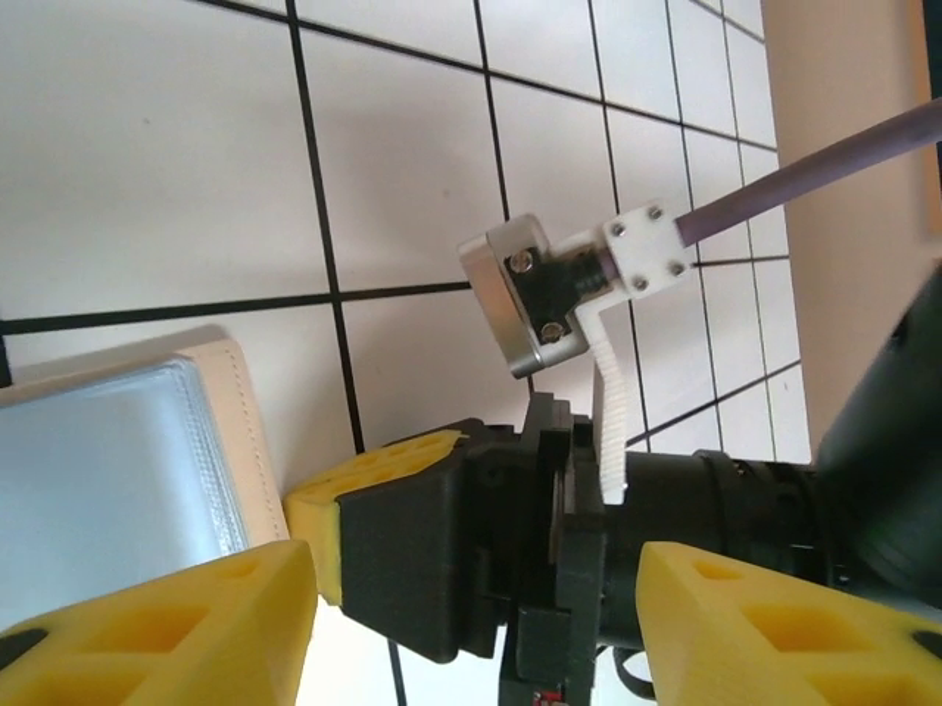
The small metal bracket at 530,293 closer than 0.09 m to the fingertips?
yes
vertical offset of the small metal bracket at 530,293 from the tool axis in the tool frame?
up: 0.024 m
